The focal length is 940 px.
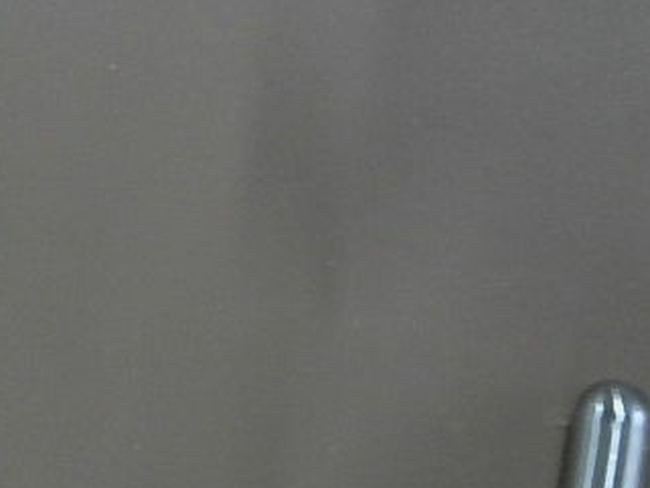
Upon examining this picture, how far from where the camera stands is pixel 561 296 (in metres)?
0.29

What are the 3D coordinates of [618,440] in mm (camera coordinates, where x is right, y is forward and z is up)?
(86, 270, -58)

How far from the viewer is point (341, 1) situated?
0.33m

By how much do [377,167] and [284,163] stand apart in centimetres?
3.3

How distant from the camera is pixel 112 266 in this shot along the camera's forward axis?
13.47 inches

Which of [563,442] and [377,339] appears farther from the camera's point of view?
[377,339]

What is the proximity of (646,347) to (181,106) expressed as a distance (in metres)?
0.18

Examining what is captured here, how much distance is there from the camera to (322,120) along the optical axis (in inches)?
12.73

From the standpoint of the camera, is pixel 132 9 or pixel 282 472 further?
pixel 132 9

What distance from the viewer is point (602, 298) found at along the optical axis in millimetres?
291

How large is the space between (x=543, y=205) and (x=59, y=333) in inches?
7.02

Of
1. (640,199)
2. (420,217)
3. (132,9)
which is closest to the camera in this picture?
(640,199)

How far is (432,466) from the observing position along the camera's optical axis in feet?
0.99

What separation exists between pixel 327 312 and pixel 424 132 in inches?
2.72

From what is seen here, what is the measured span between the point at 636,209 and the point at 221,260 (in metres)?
0.14

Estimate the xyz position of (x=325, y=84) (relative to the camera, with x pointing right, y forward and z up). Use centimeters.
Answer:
(0.0, 32.4, 5.5)

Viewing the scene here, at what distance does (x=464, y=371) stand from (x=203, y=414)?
9.2 cm

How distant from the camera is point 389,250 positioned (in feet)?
1.03

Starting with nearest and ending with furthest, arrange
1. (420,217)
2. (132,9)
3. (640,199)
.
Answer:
(640,199) < (420,217) < (132,9)

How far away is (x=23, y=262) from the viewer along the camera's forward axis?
1.158 ft

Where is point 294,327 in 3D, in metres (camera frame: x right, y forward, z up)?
(-0.010, 0.320, -0.028)

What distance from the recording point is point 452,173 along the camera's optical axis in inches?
12.15

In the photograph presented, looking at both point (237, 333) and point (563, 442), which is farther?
point (237, 333)
